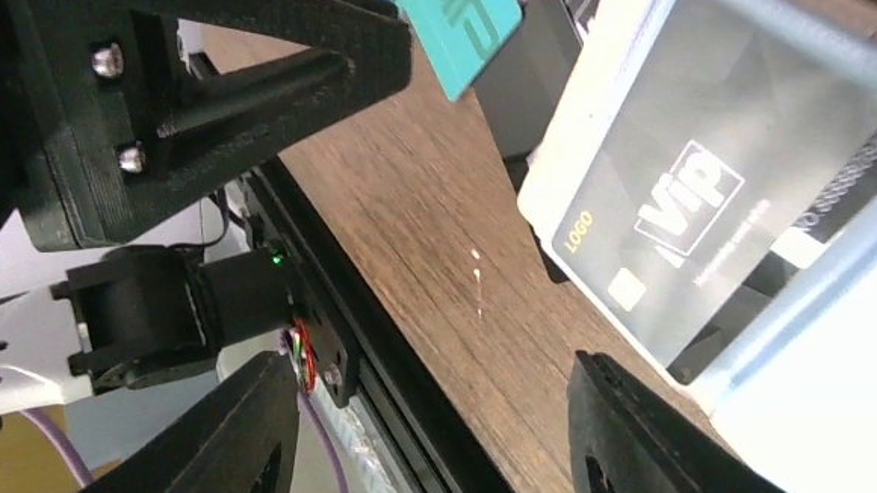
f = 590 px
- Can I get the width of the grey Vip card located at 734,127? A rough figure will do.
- About 5 centimeters.
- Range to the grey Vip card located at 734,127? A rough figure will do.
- About 13 centimeters.
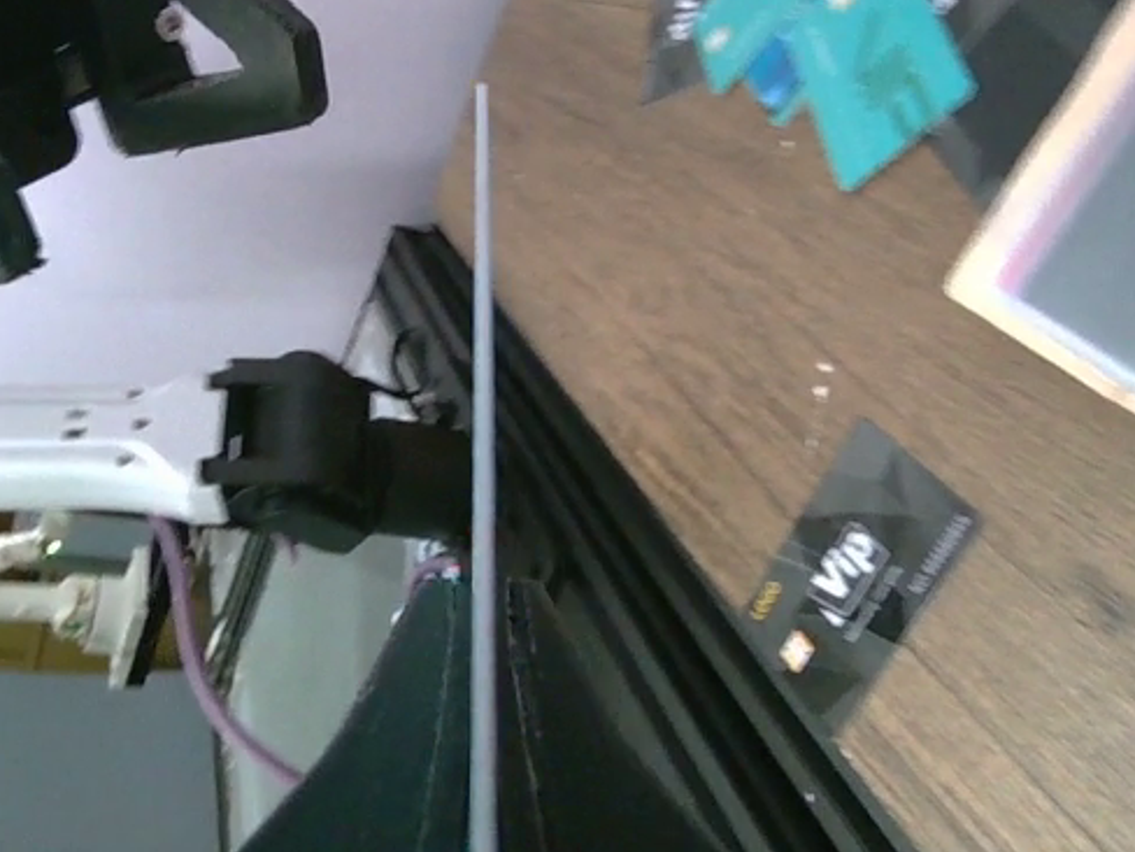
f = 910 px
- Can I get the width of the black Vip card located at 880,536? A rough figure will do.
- About 5 centimeters.
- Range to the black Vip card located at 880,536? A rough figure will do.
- About 28 centimeters.
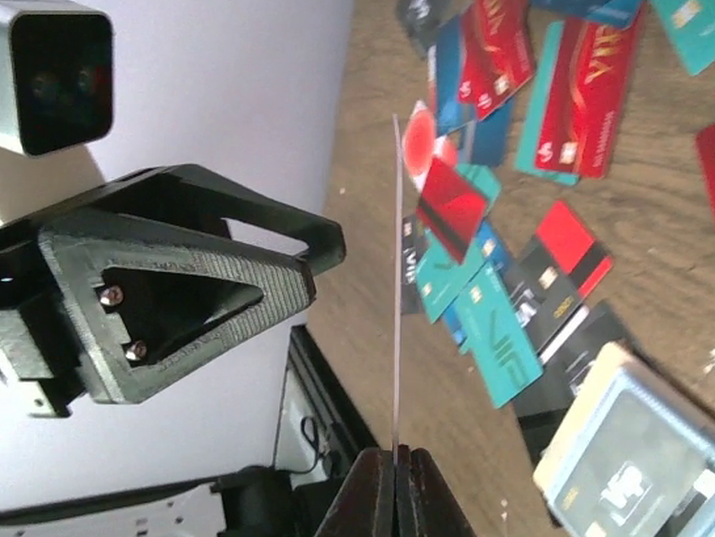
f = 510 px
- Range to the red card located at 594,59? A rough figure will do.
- About 27 centimeters.
